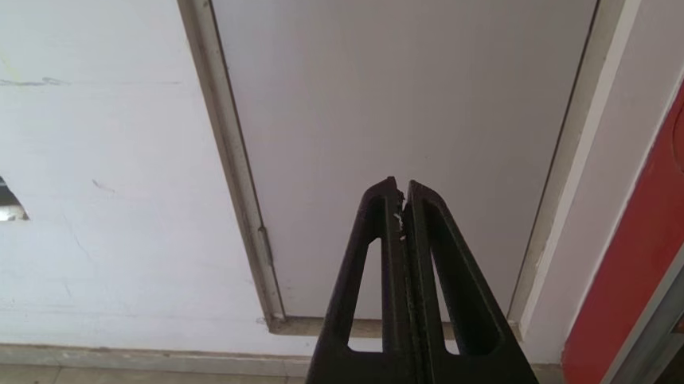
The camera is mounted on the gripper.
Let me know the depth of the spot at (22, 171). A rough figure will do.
~96 cm
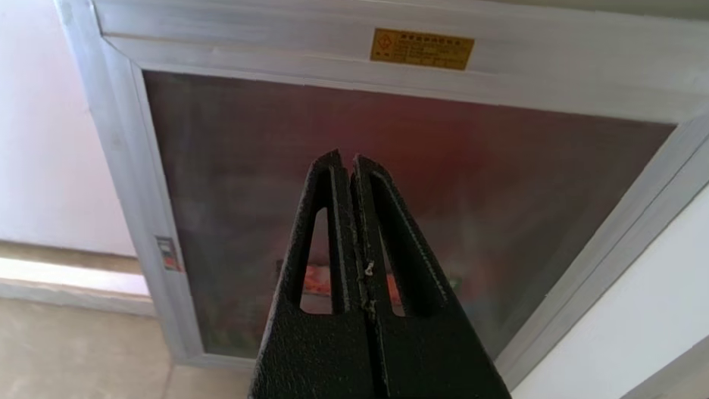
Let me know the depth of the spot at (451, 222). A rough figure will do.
~62 cm
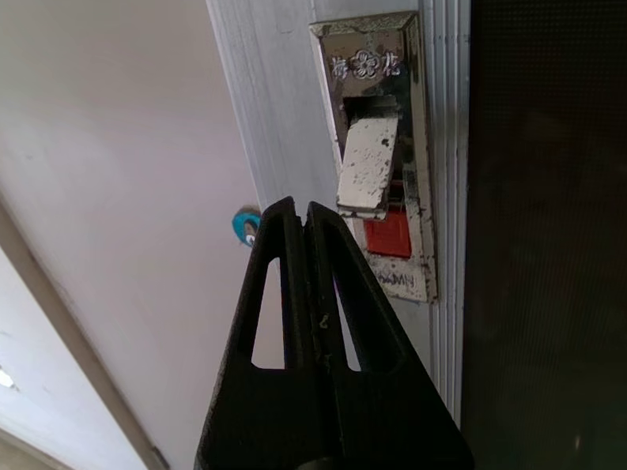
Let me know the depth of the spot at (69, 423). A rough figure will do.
~130 cm
